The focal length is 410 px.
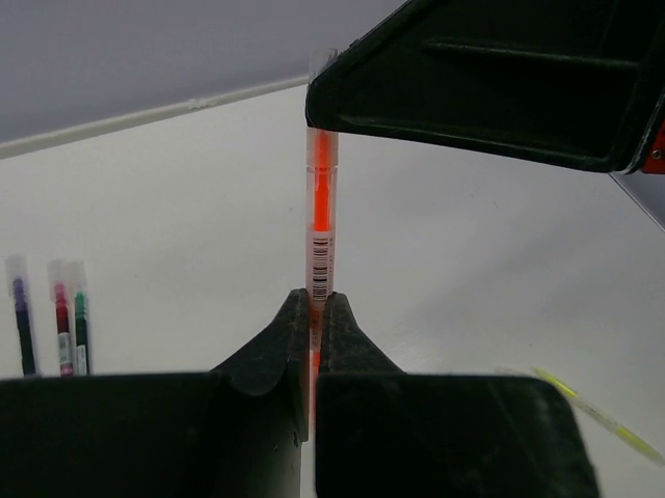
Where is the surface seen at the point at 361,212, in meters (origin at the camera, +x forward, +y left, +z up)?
(0.502, -0.031, 0.053)

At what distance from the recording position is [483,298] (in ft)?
1.53

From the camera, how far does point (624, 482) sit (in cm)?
39.0

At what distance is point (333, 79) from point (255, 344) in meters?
0.07

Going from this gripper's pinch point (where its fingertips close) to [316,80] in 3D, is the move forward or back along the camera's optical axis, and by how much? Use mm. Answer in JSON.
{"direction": "back", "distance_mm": 40}

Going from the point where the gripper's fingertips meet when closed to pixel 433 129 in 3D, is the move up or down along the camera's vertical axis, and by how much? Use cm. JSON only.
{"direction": "up", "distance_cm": 5.0}

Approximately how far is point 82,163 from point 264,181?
0.21 metres

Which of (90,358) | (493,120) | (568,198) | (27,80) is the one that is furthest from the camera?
(568,198)

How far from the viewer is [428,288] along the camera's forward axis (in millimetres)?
463

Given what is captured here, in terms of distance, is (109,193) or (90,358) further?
(109,193)

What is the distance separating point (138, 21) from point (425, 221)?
399mm

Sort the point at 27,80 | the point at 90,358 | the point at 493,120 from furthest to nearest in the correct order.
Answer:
the point at 27,80 → the point at 90,358 → the point at 493,120

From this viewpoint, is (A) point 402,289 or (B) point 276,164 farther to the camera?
(B) point 276,164

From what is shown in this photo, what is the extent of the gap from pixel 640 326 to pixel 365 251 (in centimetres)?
34.1

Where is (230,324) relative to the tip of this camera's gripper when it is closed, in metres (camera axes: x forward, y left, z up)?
(0.261, 0.101, -0.054)

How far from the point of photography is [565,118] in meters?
0.10

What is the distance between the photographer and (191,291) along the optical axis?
0.42m

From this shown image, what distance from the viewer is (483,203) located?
537mm

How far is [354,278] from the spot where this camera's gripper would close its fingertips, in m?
0.31

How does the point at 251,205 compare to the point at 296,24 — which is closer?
the point at 251,205

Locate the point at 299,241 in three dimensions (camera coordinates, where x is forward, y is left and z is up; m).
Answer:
(0.469, 0.041, 0.016)

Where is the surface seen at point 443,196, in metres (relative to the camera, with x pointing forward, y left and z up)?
(0.534, -0.141, 0.077)

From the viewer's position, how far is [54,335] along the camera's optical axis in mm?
380

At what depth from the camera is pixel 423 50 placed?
0.338 feet

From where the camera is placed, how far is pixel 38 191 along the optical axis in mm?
451

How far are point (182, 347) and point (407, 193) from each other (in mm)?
324

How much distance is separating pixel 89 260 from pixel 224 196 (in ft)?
0.52
